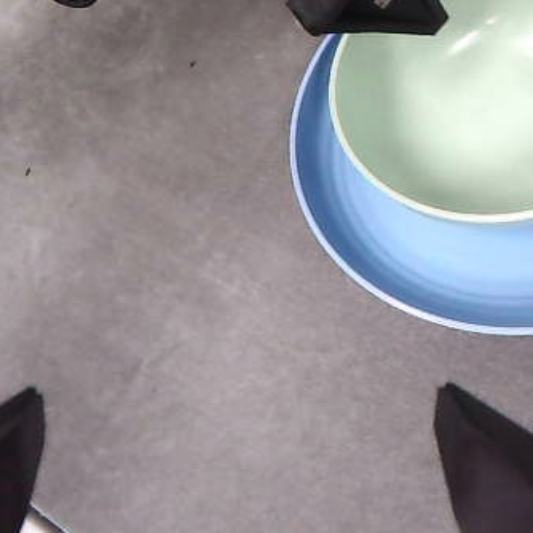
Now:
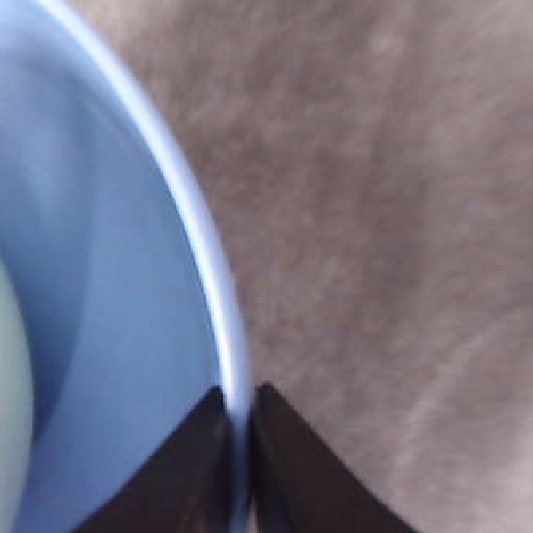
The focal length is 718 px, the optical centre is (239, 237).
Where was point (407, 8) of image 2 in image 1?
out of view
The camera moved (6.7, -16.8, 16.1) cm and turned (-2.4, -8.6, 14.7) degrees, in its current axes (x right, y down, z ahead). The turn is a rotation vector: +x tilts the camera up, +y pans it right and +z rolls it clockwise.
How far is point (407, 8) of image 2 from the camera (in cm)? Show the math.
Same point in image 1: out of view, so can't triangulate
Estimated depth ≈ 21.9 cm
